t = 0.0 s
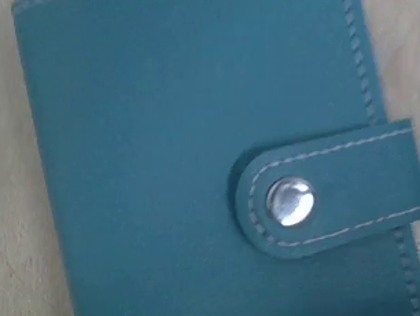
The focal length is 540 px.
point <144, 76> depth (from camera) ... 11.0 centimeters
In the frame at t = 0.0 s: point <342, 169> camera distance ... 10.9 centimeters
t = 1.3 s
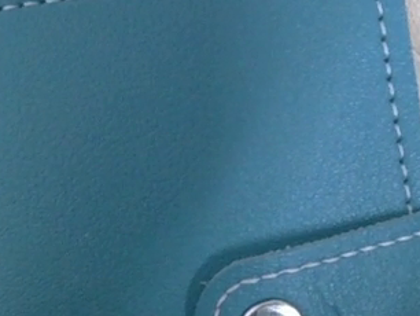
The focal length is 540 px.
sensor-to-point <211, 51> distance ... 7.2 centimeters
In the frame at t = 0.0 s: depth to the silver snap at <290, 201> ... 10.6 centimeters
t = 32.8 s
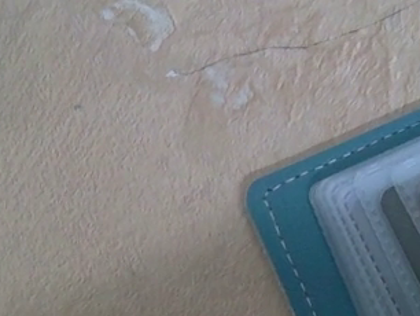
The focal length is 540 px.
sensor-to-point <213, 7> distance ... 11.2 centimeters
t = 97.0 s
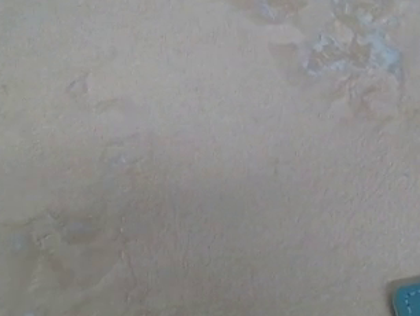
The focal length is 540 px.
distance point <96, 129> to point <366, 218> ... 10.6 centimeters
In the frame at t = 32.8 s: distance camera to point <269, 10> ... 11.1 centimeters
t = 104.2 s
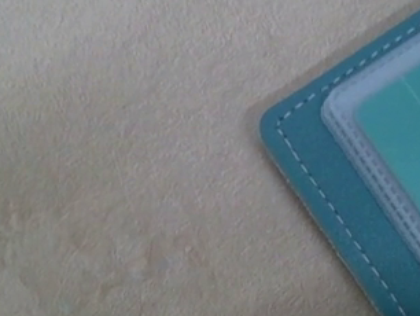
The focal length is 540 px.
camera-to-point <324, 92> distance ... 10.9 centimeters
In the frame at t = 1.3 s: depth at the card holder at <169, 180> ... 7.2 centimeters
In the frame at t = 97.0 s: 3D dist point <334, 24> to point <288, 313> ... 12.1 centimeters
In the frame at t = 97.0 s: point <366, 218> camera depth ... 19.6 centimeters
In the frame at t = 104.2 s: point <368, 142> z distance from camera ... 10.6 centimeters
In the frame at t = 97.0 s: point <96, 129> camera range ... 20.4 centimeters
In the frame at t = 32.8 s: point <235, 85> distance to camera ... 11.0 centimeters
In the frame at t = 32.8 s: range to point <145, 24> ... 11.2 centimeters
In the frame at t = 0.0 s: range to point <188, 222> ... 10.7 centimeters
